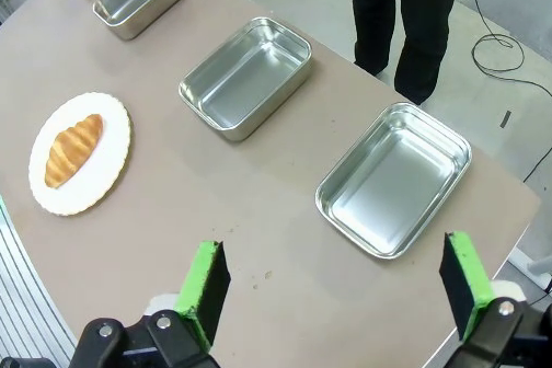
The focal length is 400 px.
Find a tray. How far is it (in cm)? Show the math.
Pixel: (384, 191)
Opposite edges: (348, 235), (440, 123)
Span in the image = √((440 − 348)² + (235 − 123)²) = 145 px
Physical span ≈ 18.4 cm
Distance from the camera = focal length × physical span / span in the image = 400 × 18.4 / 145 = 50.8 cm
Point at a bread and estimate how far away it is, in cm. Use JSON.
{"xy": [76, 144], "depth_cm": 56.1}
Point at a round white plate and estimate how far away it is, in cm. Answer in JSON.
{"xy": [98, 174], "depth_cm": 55.6}
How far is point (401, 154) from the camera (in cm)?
53.2
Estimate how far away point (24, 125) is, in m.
0.639
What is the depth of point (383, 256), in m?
0.439
